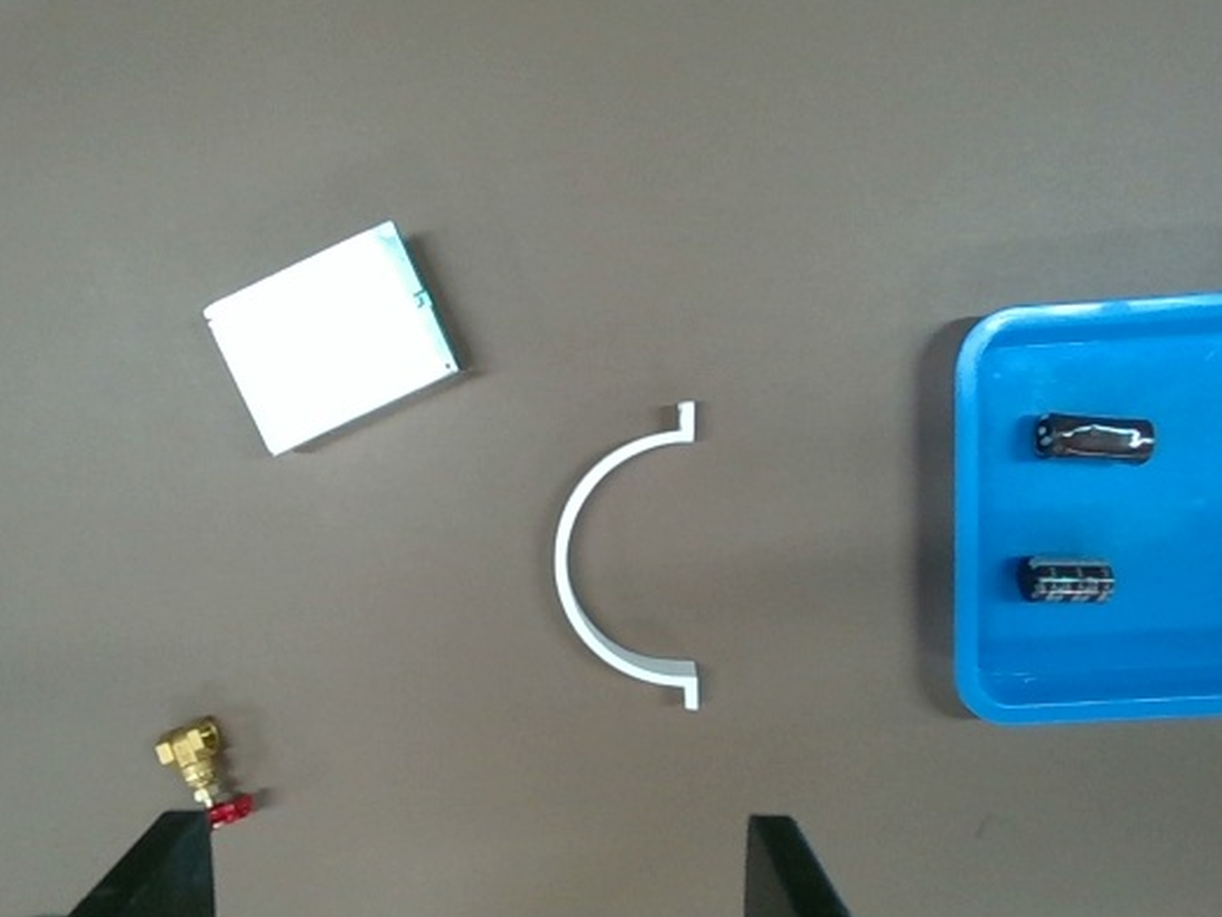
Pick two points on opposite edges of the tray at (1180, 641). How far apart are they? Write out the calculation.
Actual span ≈ 26.2 cm
Edges: (1116, 301), (1116, 718)
Apparent span = 718 - 301 = 417 px
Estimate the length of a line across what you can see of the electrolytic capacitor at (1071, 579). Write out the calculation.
Actual span ≈ 5.6 cm
Edges: (1019, 579), (1112, 579)
Apparent span = 1112 - 1019 = 93 px
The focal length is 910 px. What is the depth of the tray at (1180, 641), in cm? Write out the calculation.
Depth = focal length · actual span / apparent span = 910 · 26.2 / 417 = 57.2 cm
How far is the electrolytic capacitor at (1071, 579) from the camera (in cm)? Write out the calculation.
Depth = focal length · actual span / apparent span = 910 · 5.6 / 93 = 54.8 cm
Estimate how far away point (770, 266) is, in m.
0.57
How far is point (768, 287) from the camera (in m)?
0.58
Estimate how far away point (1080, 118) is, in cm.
55.4
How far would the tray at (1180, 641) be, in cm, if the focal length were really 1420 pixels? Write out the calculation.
Depth = focal length · actual span / apparent span = 1420 · 26.2 / 417 = 89.2 cm
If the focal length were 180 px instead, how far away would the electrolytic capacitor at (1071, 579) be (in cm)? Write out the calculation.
Depth = focal length · actual span / apparent span = 180 · 5.6 / 93 = 10.8 cm
